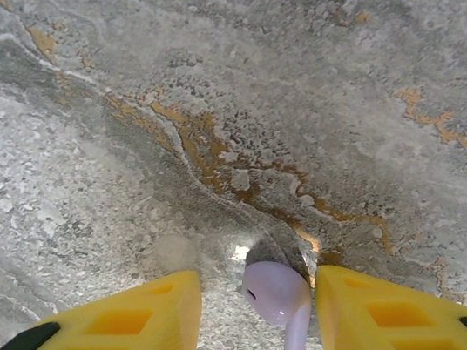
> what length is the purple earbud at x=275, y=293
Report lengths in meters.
0.025m.
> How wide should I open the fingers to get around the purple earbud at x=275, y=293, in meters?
0.015m.
